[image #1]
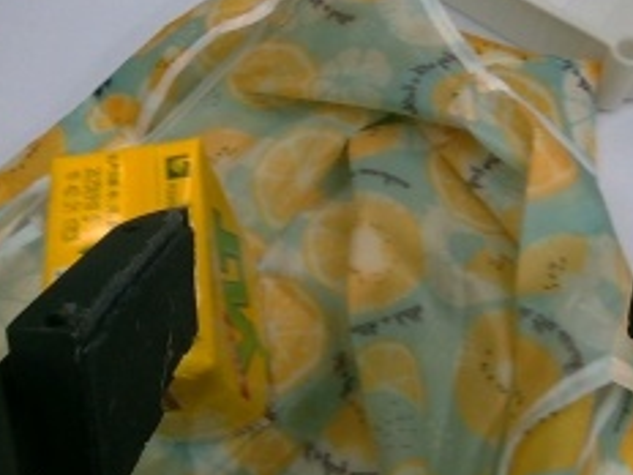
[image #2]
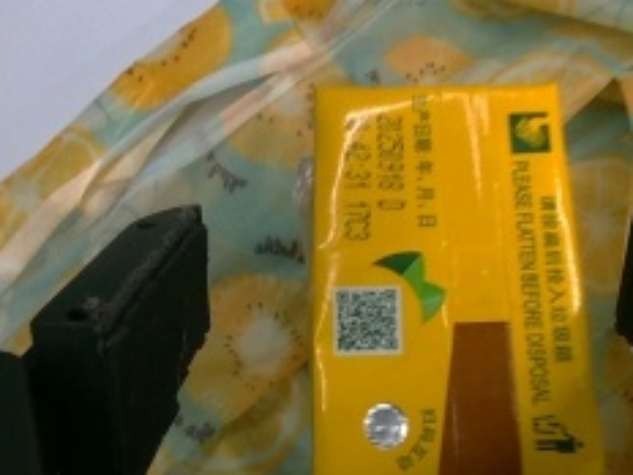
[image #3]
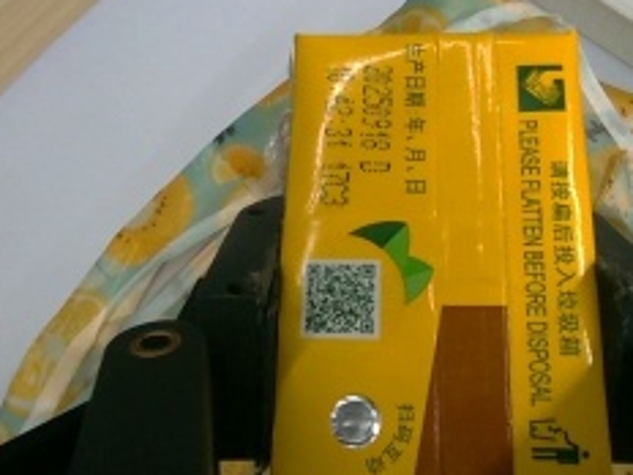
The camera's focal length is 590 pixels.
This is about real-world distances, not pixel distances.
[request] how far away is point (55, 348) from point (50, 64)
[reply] The vector from point (50, 64) to point (55, 348) has a length of 6.5 inches.
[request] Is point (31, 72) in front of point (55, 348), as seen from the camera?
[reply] No.
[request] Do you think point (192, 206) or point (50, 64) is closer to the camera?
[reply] Between point (192, 206) and point (50, 64), the one that comes first in depth is point (192, 206).
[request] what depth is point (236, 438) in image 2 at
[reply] From where the picture was taken, point (236, 438) in image 2 is about 6.6 inches away.
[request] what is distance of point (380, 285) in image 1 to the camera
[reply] In camera coordinates, point (380, 285) in image 1 has a depth of 8.3 inches.
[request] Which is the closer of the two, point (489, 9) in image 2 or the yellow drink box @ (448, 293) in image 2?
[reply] Of point (489, 9) in image 2 and the yellow drink box @ (448, 293) in image 2, the shallower in depth is the yellow drink box @ (448, 293) in image 2.
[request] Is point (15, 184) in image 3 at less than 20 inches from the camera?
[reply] Yes.
